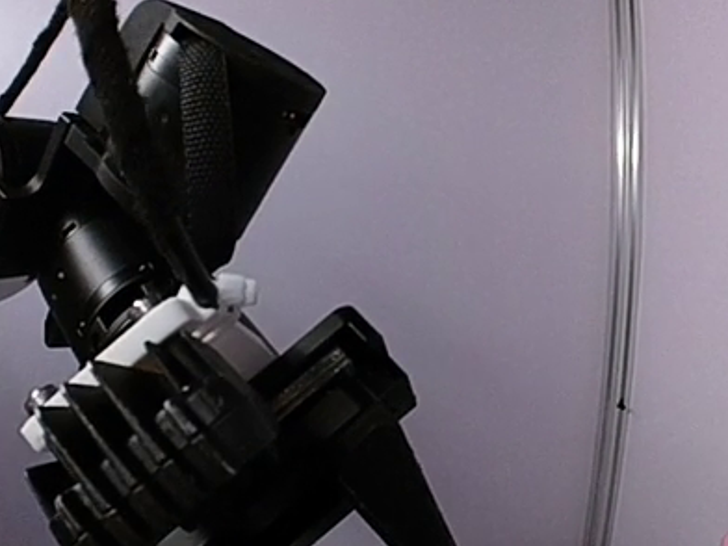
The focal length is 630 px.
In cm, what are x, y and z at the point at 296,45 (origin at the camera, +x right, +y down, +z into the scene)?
(-7.1, -23.4, 62.1)

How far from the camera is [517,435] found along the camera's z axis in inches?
30.55

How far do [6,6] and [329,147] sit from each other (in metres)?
0.359

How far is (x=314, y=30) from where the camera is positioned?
62.7 cm

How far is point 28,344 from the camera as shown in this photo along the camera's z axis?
0.535 m

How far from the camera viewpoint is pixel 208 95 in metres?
0.171

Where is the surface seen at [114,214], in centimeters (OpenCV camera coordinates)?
(-8.8, -2.1, 21.2)

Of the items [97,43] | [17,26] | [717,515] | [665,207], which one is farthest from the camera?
[665,207]

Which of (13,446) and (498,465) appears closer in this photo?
(13,446)

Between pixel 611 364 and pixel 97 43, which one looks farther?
pixel 611 364

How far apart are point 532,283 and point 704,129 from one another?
295mm

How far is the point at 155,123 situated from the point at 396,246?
519mm

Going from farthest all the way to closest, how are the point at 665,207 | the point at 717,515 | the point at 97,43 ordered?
the point at 665,207, the point at 717,515, the point at 97,43

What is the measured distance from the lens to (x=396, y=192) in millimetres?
680

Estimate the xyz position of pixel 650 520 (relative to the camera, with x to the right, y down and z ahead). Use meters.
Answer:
(0.393, 0.337, 0.760)

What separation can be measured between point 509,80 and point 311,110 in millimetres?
599

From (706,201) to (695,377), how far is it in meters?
0.220

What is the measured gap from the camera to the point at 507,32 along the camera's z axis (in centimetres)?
72.1

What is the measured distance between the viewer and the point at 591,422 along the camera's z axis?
828 millimetres

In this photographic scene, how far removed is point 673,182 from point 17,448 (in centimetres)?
81.2

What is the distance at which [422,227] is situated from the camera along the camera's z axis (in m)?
0.697

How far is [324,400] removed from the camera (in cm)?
15.5

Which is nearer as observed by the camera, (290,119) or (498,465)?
(290,119)
